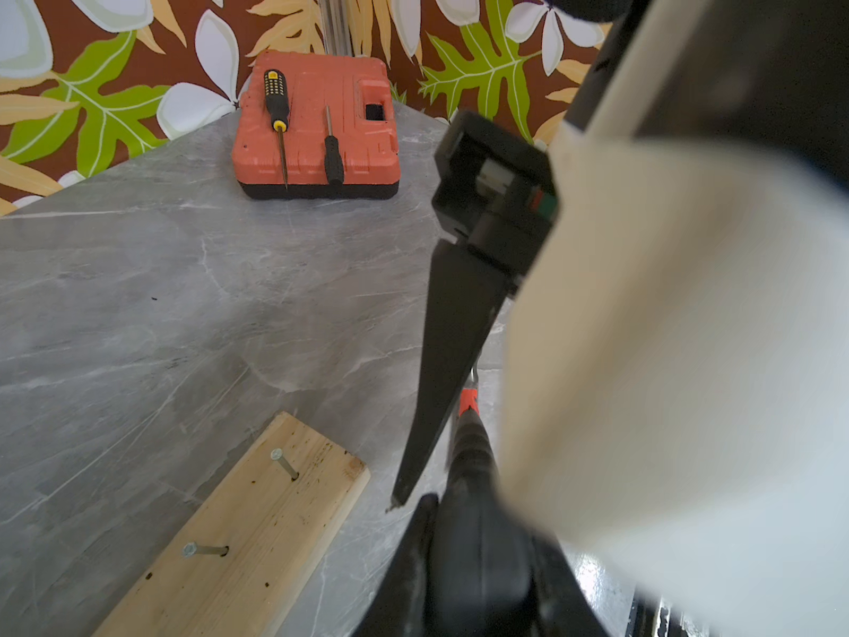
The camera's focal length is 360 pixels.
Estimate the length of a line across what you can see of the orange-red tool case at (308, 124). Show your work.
Physical size ≈ 18.7 cm
Opposite edges: (239, 124), (395, 124)
Size in pixels = 395 - 239 = 156 px
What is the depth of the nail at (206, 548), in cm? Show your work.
Physical size ≈ 2.6 cm
Opposite edges: (183, 550), (229, 547)
Size in pixels = √((229 - 183)² + (550 - 547)²) = 46 px
Depth = focal length · physical size / size in pixels = 360 · 2.6 / 46 = 20.3 cm
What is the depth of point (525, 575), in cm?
7.0
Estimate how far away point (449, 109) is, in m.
0.669
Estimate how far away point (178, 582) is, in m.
0.215
